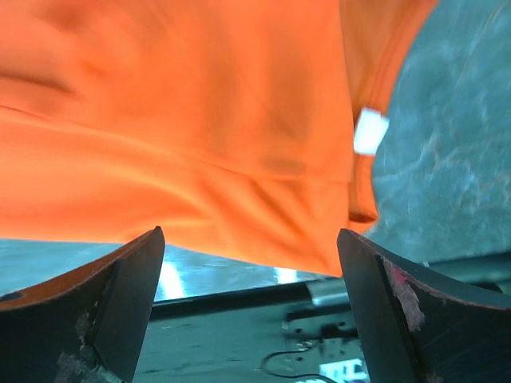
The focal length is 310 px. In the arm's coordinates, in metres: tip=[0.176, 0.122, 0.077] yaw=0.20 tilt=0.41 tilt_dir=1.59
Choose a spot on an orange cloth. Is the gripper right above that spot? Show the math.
Orange cloth: pixel (196, 119)
Spot straight below the gripper: (242, 178)
Gap right in the picture: about -0.028 m
Gap up in the picture: about 0.040 m
Picture right, in the arm's axes = (cos(yaw), sin(yaw)) = (cos(0.20), sin(0.20)) = (0.980, 0.199)
Picture up, in the arm's axes = (-sin(yaw), cos(yaw)) = (-0.199, 0.980)
Move = gap right * picture right + gap up * picture up = -0.028 * (0.980, 0.199) + 0.040 * (-0.199, 0.980) = (-0.035, 0.034) m
Target = tip + move = (0.176, 0.122) + (-0.035, 0.034) = (0.141, 0.156) m
Distance to move = sqrt((-0.035)^2 + 0.034^2) = 0.049 m
Lined up (within 0.02 m)? 0.049 >= 0.02, so no
